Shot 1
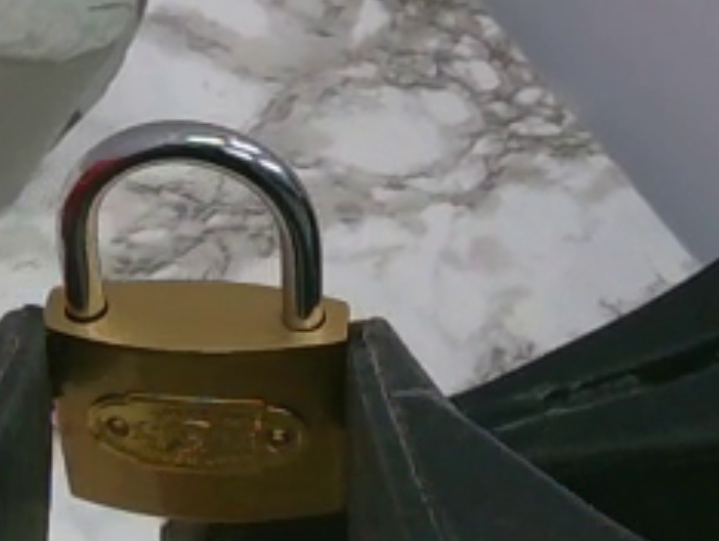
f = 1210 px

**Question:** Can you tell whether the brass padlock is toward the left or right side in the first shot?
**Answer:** left

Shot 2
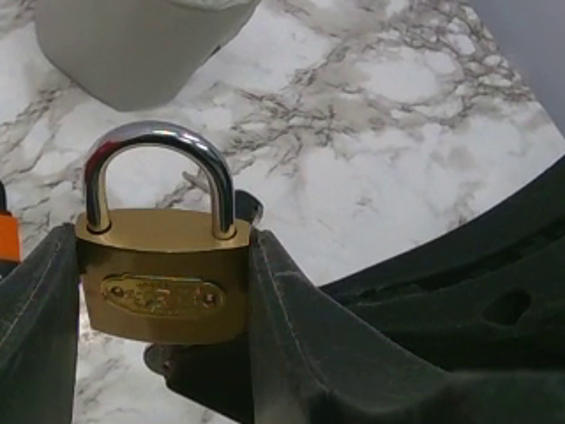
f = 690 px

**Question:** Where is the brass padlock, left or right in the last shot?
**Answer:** left

